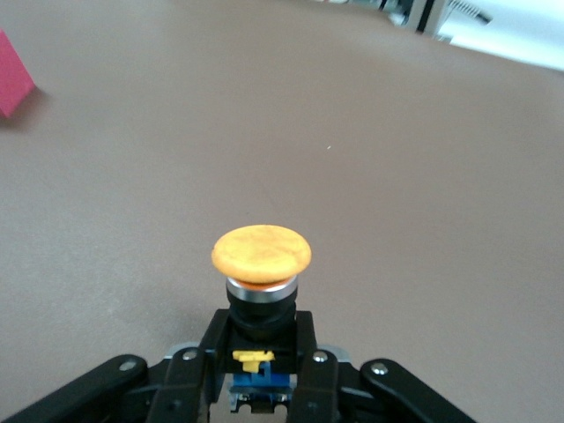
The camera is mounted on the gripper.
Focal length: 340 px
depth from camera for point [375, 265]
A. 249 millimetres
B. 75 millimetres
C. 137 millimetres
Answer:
A.
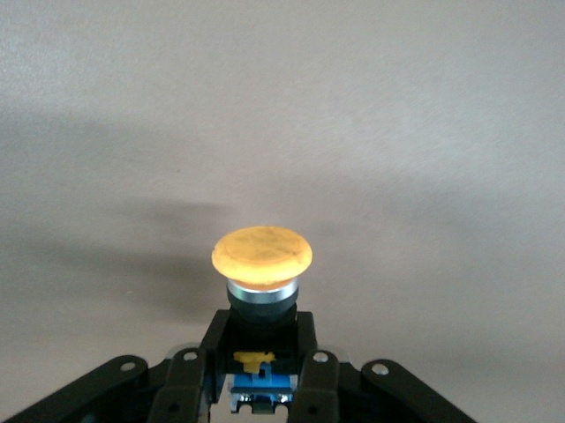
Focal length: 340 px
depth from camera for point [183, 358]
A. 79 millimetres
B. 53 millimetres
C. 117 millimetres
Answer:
C.
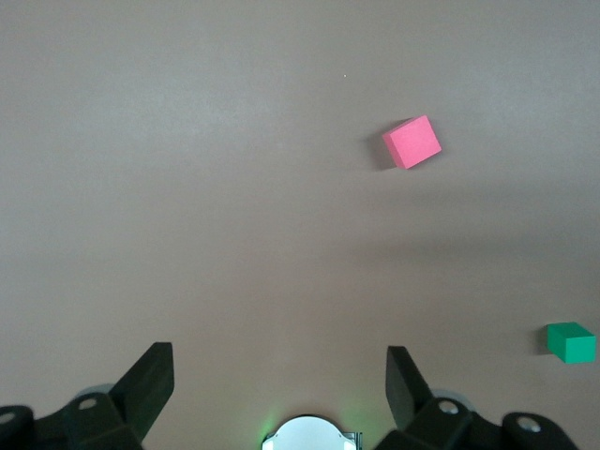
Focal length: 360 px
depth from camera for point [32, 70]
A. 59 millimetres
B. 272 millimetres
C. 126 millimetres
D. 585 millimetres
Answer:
D.
